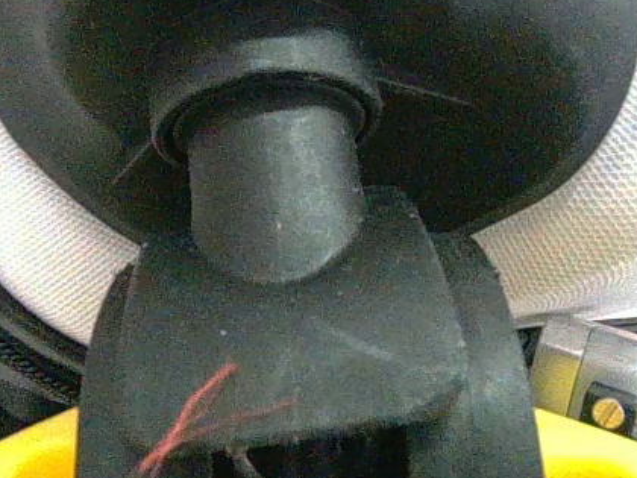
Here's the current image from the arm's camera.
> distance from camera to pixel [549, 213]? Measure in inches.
3.8 in
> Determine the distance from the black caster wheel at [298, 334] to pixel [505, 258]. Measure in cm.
6.0 cm
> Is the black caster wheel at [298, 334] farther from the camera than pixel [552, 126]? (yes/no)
No
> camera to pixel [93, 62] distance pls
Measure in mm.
67 mm
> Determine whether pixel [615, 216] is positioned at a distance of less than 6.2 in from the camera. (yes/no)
Yes
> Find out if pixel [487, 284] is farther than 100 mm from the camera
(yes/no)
No
